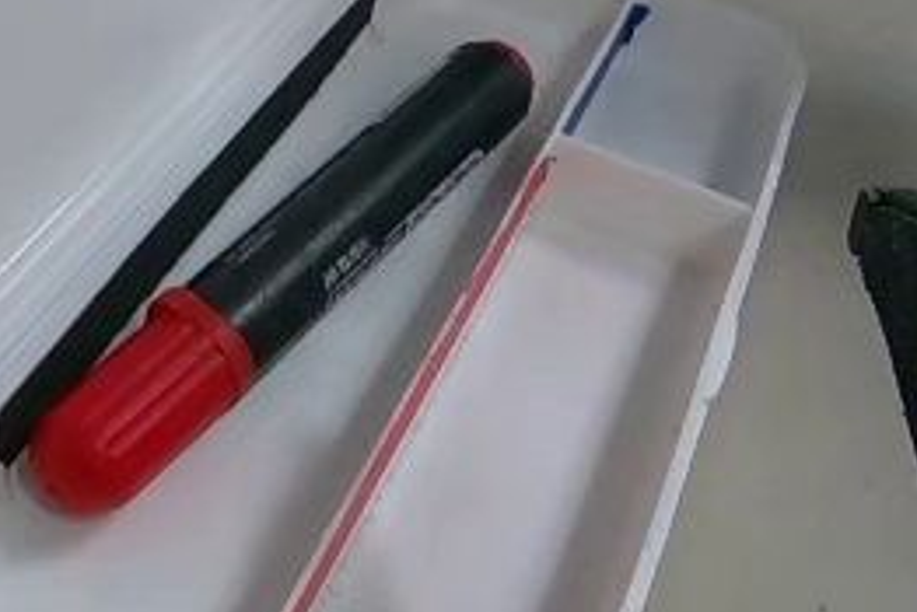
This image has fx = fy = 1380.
width of the red marker in scene	0.5 inches.
